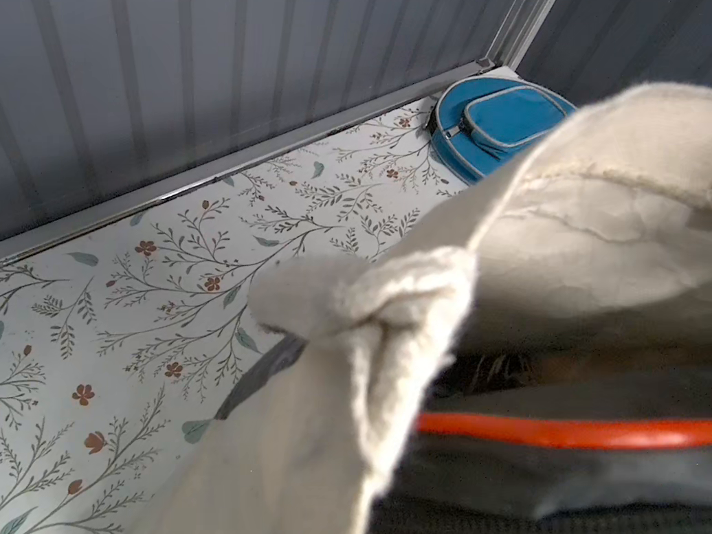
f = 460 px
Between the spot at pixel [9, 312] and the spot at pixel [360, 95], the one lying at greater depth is the spot at pixel [360, 95].
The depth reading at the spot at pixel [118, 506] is 309mm.
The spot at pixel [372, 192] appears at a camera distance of 555mm.
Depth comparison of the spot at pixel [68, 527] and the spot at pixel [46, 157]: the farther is the spot at pixel [46, 157].
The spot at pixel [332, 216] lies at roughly 518mm from the camera.
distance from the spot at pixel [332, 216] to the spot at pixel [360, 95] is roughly 197mm
